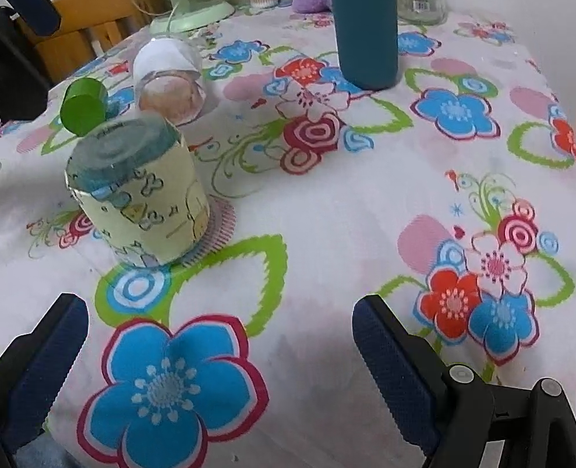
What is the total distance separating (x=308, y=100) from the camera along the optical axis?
0.30m

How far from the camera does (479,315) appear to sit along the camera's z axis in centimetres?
15.6

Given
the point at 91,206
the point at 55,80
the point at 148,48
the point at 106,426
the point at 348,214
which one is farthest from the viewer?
the point at 55,80

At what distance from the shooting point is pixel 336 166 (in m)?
0.24

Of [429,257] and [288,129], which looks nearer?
[429,257]

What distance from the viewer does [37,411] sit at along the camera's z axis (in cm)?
6.4

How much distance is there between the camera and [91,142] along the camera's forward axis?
168 mm

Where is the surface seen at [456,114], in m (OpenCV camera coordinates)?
(0.148, -0.096, 0.270)

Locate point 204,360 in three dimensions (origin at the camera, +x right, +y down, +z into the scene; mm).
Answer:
(-37, 60, 157)

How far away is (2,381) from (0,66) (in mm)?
91

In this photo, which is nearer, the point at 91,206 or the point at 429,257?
the point at 91,206

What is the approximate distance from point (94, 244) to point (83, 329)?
13.3 cm

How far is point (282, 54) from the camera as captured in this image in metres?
0.39

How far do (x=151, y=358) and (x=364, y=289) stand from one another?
0.359 feet

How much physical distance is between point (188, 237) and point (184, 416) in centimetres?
9.5

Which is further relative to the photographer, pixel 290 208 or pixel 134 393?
pixel 290 208

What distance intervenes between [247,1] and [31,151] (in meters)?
0.54

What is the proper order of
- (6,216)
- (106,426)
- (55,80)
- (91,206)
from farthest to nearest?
(55,80) → (6,216) → (91,206) → (106,426)

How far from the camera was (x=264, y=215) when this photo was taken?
21.7 cm

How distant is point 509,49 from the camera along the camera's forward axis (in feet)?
1.20

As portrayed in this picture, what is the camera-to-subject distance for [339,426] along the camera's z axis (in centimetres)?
13.3

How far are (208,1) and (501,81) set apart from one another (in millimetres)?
597

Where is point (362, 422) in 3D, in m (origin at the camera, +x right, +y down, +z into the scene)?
(0.034, 0.078, 0.133)
